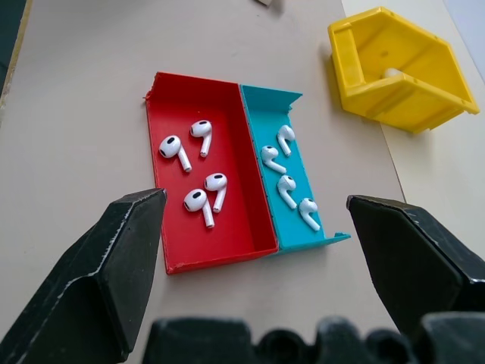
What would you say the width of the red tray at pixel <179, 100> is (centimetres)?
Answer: I'd estimate 7.8 cm.
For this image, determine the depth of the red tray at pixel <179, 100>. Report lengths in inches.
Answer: About 10.0 in.
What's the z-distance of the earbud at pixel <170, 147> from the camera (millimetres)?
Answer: 225 mm from the camera.
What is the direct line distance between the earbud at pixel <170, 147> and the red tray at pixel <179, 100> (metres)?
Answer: Roughly 0.052 m in a straight line.
